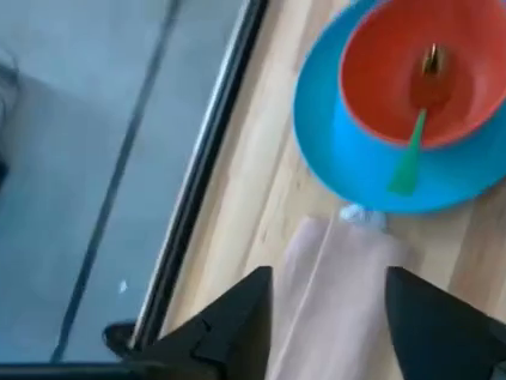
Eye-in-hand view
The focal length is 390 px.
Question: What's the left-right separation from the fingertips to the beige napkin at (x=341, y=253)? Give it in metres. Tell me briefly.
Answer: For the beige napkin: 0.031 metres to the right.

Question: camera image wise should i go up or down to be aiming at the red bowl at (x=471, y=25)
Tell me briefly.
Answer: Up, as the camera sees it.

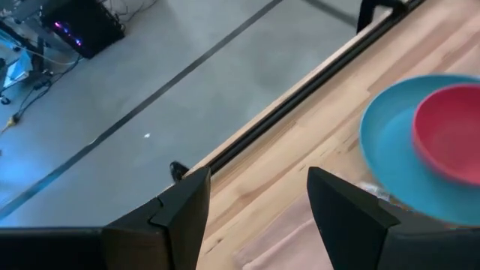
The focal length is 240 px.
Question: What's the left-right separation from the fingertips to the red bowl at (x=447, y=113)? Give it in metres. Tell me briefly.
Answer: For the red bowl: 0.313 metres to the right.

